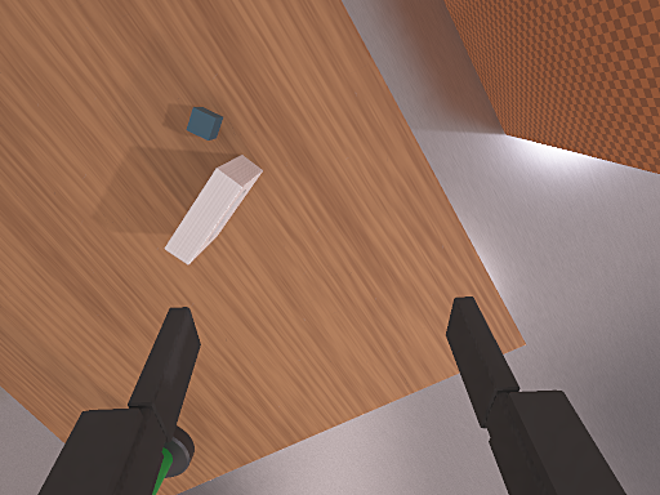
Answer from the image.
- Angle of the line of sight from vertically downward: 22 deg
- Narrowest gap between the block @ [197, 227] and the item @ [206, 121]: 1.2 inches
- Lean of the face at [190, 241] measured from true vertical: 90 deg
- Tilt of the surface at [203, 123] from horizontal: 0 deg
